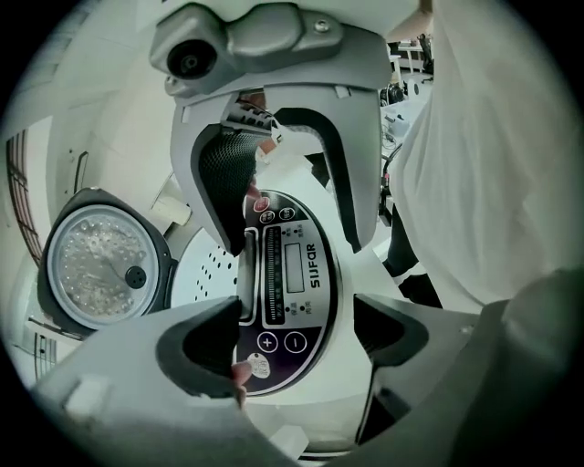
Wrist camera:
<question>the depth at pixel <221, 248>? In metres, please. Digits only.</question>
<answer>0.264</answer>
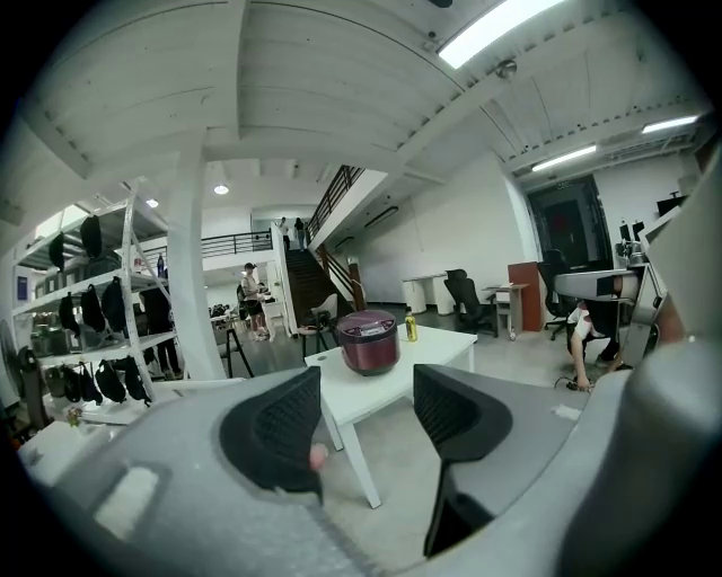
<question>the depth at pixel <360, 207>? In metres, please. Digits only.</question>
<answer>3.256</answer>
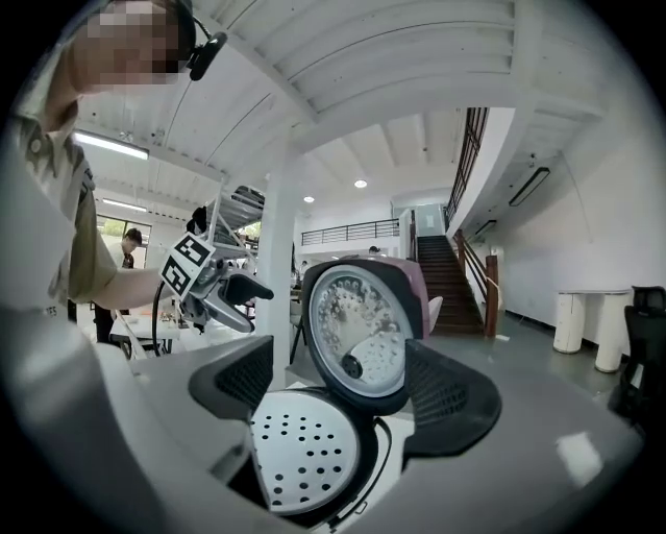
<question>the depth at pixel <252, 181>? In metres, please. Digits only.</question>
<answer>2.103</answer>
